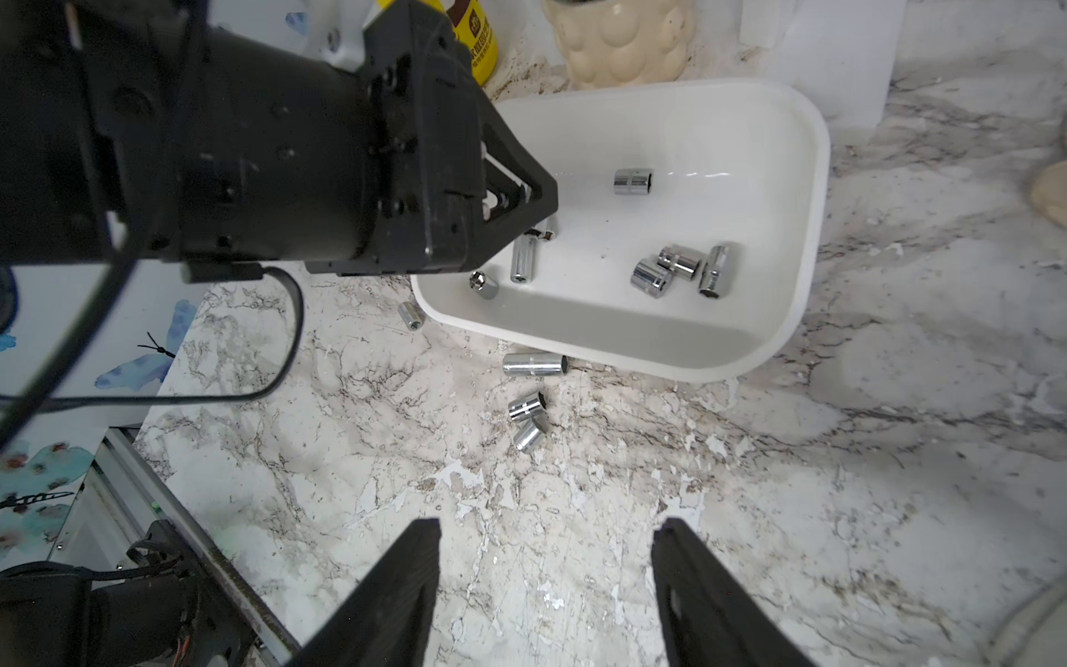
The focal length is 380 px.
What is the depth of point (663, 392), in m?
0.246
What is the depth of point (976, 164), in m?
0.211
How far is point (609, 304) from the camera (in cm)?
27.4
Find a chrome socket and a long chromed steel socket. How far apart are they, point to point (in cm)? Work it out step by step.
Chrome socket: at (650, 279), depth: about 25.3 cm
Long chromed steel socket: at (524, 362), depth: about 27.5 cm
Offset in the image plane: about 10.1 cm
Depth offset = 27.5 - 25.3 = 2.2 cm
Distance = sqrt(offset in the image plane^2 + depth offset^2) = sqrt(10.1^2 + 2.2^2) = 10.3 cm
